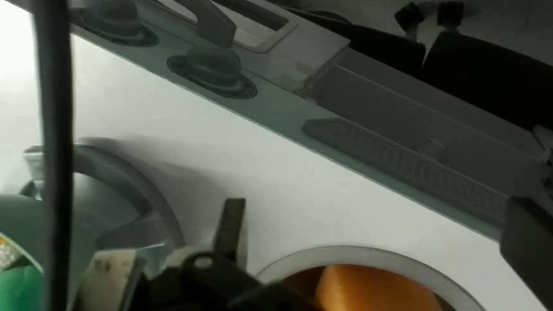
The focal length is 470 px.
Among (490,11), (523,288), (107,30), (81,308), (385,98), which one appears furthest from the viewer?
(490,11)

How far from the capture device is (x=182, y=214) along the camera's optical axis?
286 millimetres

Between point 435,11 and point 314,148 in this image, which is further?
point 435,11

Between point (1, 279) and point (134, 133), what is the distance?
0.339 ft

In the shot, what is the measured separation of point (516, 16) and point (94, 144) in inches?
39.34

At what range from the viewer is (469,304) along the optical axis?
243 mm

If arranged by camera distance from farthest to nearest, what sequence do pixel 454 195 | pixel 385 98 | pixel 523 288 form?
pixel 385 98
pixel 454 195
pixel 523 288

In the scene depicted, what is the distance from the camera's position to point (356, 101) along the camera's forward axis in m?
0.50

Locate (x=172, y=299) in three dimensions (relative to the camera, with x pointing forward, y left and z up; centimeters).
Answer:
(11.1, 2.4, -3.4)

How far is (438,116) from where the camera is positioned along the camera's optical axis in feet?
1.59

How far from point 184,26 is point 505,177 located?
0.34 meters

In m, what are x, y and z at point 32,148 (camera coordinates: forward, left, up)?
(0.277, 0.140, 0.004)

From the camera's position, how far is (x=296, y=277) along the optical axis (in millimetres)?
277

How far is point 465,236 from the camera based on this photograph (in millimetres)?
233

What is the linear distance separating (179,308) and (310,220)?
0.504 feet

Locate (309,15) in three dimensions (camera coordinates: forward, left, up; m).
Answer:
(0.645, -0.045, 0.190)

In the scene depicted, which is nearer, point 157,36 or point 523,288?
point 523,288

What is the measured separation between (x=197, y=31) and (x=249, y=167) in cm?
15.4

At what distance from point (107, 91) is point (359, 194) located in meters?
0.15

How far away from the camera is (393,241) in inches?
9.72

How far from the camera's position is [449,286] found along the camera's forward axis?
0.798 feet

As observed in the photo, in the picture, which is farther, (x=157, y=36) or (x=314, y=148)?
(x=157, y=36)

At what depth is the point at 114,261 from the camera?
0.366 feet
